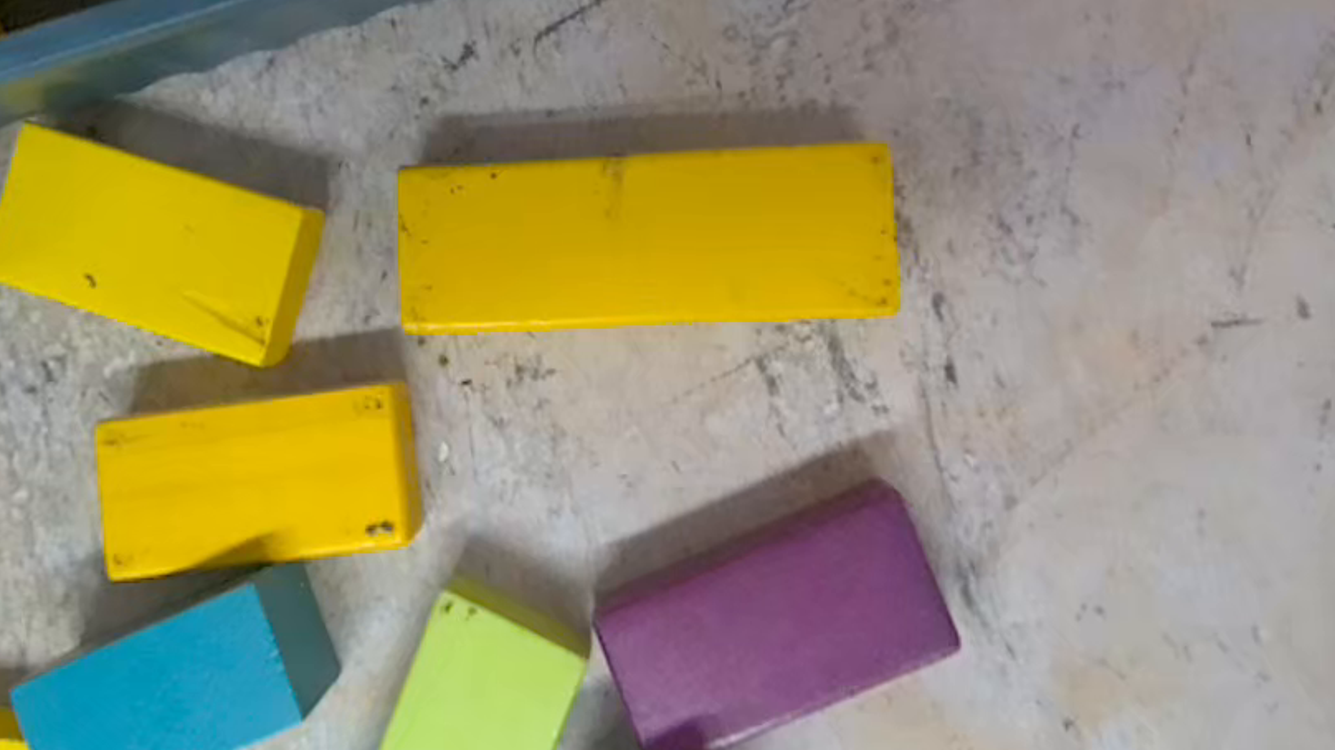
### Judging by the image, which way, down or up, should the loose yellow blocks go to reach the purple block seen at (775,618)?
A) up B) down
B

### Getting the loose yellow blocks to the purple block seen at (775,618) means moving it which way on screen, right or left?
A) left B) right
B

